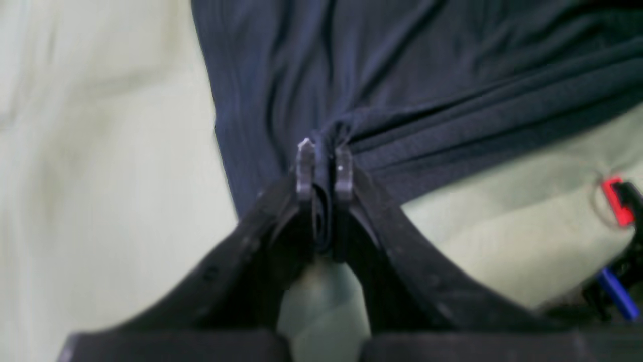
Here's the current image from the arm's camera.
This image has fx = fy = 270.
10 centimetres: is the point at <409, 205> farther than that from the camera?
Yes.
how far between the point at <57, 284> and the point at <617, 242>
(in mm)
356 millimetres.
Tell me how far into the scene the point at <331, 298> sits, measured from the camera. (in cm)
16.3 centimetres.
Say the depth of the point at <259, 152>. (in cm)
17.6 centimetres.
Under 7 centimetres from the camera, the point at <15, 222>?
No.
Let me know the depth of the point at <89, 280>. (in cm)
15.8 centimetres.
